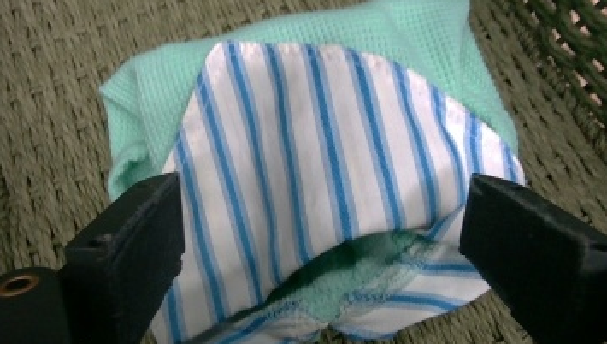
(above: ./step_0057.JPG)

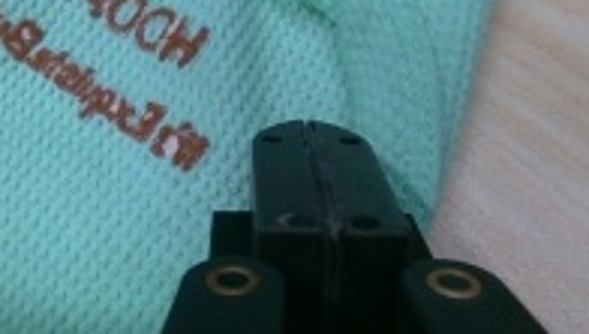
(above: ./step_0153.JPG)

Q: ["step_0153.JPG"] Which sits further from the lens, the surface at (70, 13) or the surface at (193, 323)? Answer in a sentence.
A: The surface at (70, 13) is farther.
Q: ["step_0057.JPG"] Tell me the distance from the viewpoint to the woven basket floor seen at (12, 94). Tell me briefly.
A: Around 17.4 cm.
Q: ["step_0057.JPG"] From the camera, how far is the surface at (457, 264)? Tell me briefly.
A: 12.1 cm.
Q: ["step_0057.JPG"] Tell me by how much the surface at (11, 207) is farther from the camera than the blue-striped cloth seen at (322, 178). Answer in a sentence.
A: I'd say 3.3 cm.
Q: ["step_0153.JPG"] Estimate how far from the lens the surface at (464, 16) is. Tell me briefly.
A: Roughly 11.1 cm.
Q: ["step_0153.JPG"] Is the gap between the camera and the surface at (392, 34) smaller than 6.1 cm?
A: No.
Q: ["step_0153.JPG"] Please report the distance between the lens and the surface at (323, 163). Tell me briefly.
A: Maybe 8.7 cm.
